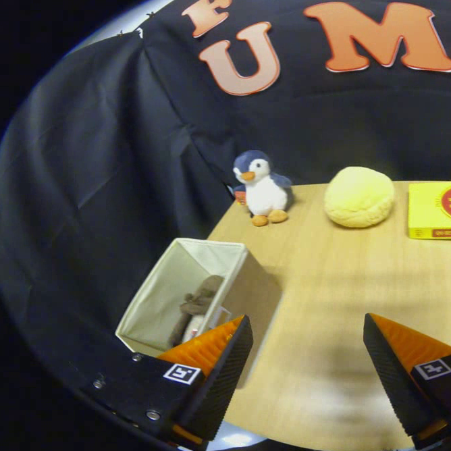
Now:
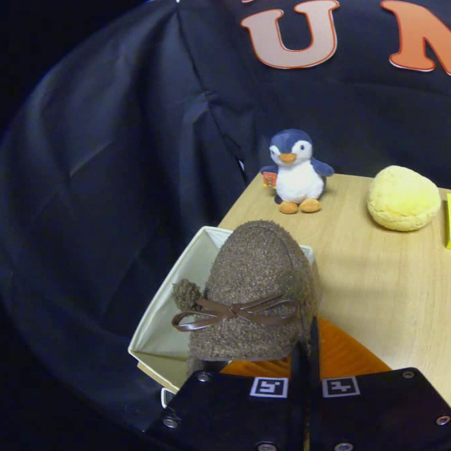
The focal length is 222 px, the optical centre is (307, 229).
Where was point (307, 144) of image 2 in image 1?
[263, 161]
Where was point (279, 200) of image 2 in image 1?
[252, 215]
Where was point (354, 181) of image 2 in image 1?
[322, 189]
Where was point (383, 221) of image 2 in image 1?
[338, 219]
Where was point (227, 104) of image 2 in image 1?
[207, 135]
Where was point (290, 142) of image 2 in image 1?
[247, 162]
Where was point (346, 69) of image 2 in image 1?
[294, 85]
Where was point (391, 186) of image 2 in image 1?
[338, 186]
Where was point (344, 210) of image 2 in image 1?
[309, 216]
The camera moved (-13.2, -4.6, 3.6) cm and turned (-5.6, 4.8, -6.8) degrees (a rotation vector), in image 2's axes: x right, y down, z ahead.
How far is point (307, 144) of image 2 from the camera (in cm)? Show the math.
In image 1: (263, 161)
Lens distortion: too large to triangulate
Estimated depth: about 47.8 cm
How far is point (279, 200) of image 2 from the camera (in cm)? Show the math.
In image 1: (252, 215)
Lens distortion: too large to triangulate
Estimated depth: about 60.0 cm
